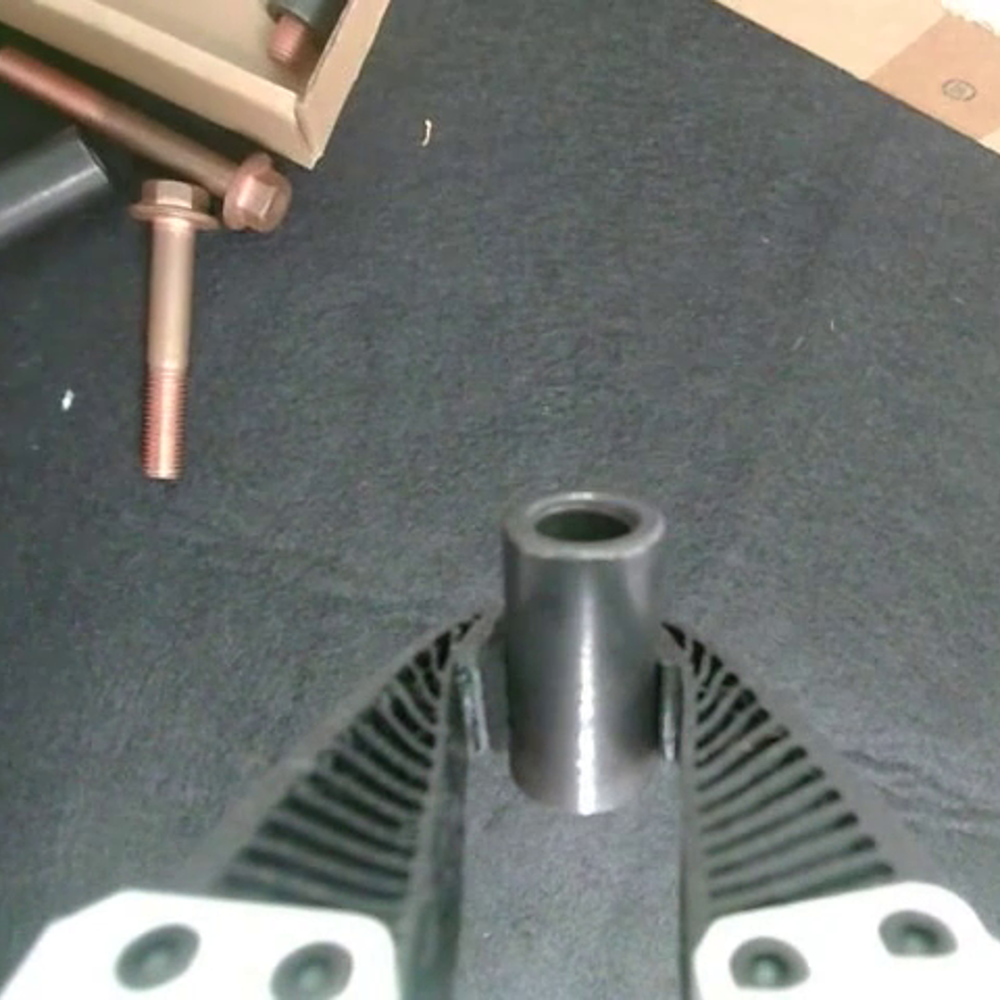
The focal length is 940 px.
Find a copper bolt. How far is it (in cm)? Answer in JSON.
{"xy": [176, 207], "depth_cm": 23.2}
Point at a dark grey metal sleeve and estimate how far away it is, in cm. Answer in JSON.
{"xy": [51, 182], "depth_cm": 22.6}
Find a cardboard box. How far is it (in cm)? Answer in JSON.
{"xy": [194, 53], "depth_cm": 20.9}
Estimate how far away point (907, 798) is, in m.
0.298
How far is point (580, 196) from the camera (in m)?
0.268
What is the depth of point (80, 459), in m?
0.243
